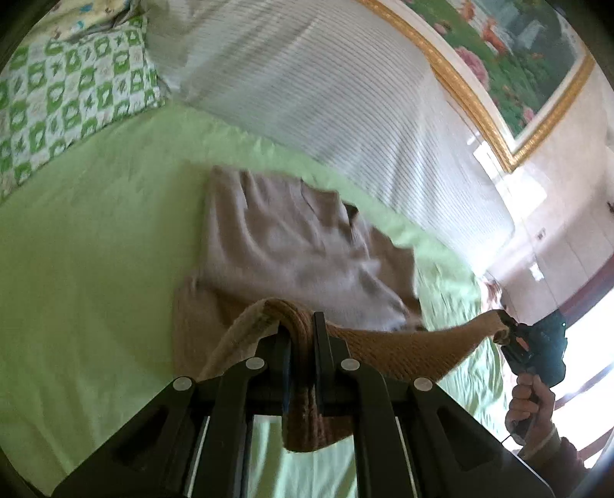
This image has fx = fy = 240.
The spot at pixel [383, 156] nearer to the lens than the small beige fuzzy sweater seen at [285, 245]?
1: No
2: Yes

1

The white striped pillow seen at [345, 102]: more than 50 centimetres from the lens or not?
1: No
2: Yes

1

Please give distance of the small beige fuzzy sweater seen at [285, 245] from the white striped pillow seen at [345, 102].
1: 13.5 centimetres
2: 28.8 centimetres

2

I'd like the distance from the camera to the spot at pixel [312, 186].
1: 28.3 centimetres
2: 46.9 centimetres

2

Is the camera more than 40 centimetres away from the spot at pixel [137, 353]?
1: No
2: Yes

1

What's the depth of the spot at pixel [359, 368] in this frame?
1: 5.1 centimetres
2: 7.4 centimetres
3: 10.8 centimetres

2

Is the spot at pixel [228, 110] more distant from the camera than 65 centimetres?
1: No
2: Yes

1

